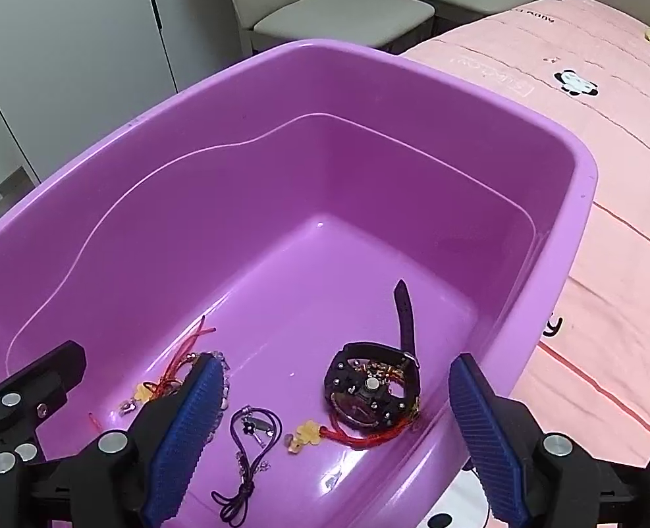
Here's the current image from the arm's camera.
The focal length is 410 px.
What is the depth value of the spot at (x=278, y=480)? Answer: 0.264 metres
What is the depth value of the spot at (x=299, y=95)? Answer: 0.314 metres
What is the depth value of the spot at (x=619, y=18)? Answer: 0.930 metres
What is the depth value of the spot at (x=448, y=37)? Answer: 0.712 metres
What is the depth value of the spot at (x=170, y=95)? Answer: 1.114 metres
